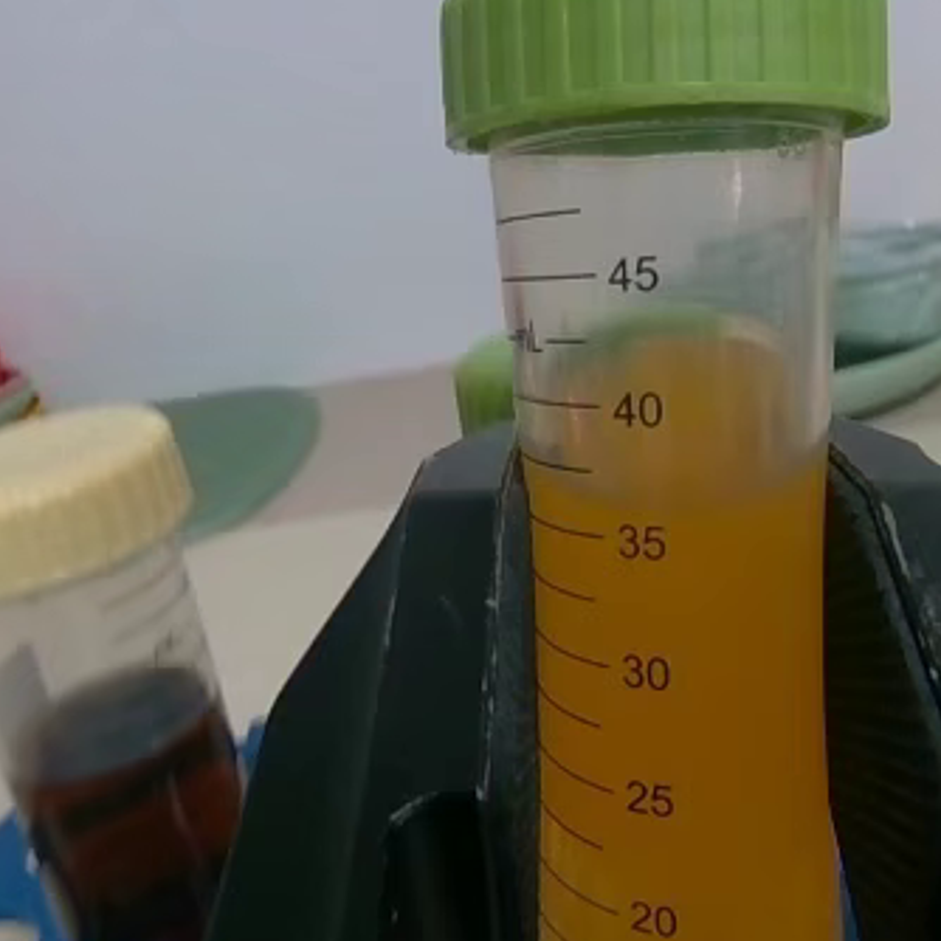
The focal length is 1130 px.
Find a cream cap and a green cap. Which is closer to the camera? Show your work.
Cream cap: pixel (35, 505), depth: about 13.0 cm
Green cap: pixel (666, 15), depth: about 7.2 cm
Compare the depths: 7.2 < 13.0
Closer: green cap
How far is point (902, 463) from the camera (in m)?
0.083
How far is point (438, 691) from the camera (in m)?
0.063
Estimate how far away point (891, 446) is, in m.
0.086
